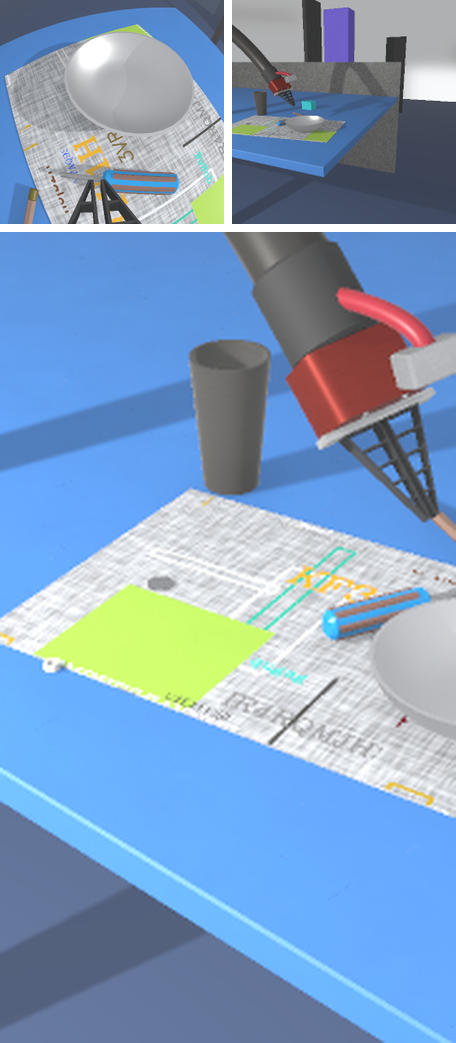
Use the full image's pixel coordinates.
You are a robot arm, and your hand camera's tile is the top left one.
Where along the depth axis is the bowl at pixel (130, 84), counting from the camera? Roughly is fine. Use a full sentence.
Looking through the camera, the bowl at pixel (130, 84) is about 8 inches away.

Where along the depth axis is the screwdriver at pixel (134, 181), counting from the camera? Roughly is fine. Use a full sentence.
Looking through the camera, the screwdriver at pixel (134, 181) is about 6 inches away.

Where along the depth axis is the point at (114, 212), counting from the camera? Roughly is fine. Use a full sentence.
Looking through the camera, the point at (114, 212) is about 6 inches away.

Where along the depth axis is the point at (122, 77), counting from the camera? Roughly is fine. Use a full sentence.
Looking through the camera, the point at (122, 77) is about 8 inches away.

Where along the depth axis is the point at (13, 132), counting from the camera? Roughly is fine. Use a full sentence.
Looking through the camera, the point at (13, 132) is about 7 inches away.

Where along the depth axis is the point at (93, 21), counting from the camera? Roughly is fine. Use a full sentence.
Looking through the camera, the point at (93, 21) is about 11 inches away.

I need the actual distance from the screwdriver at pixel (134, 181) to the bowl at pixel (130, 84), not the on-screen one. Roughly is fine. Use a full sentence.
The direct distance between the screwdriver at pixel (134, 181) and the bowl at pixel (130, 84) works out to 5 inches.

